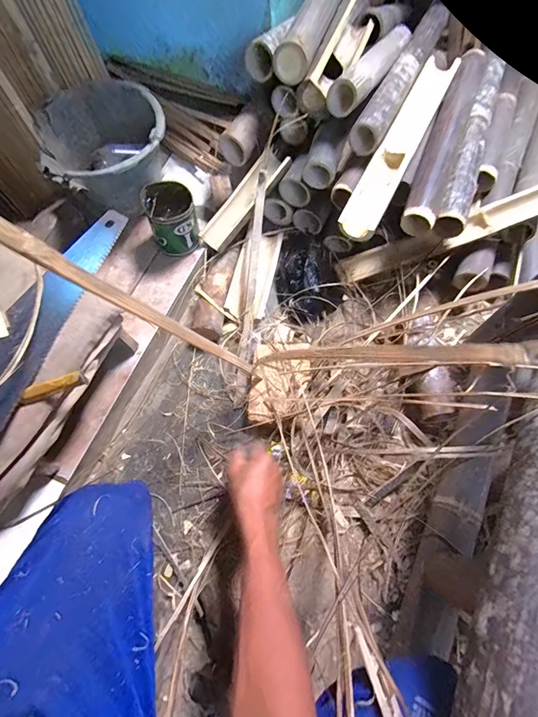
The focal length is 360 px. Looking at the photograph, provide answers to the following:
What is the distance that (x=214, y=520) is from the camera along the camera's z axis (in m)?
0.634

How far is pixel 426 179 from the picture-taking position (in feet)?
2.142

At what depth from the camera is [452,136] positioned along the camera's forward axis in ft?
2.246

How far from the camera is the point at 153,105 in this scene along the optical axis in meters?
0.700

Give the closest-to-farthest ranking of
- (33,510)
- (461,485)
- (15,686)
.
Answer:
(15,686), (461,485), (33,510)

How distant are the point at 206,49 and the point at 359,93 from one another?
454mm

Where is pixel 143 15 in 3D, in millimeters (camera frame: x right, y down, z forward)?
(-289, -793, 832)

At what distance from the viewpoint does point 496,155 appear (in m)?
0.762

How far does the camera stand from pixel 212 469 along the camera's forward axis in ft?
2.158

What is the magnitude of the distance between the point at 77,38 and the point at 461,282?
39.30 inches

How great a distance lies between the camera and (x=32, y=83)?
0.730 metres

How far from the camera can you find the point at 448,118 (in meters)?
0.704

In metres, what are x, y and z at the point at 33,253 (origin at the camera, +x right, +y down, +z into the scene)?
(-0.171, -0.076, 0.261)

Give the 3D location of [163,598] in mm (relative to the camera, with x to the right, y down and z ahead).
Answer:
(-175, 395, 593)

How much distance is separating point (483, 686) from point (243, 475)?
1.090 ft

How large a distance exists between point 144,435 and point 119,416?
6.0 centimetres

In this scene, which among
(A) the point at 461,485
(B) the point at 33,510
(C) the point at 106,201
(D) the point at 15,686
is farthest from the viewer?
(C) the point at 106,201

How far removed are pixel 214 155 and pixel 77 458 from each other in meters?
0.723

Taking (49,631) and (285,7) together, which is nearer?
(49,631)

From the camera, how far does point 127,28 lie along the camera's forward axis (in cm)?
84.1

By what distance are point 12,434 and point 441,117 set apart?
93.7 cm

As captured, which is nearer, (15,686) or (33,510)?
(15,686)

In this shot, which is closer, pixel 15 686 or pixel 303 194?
pixel 15 686
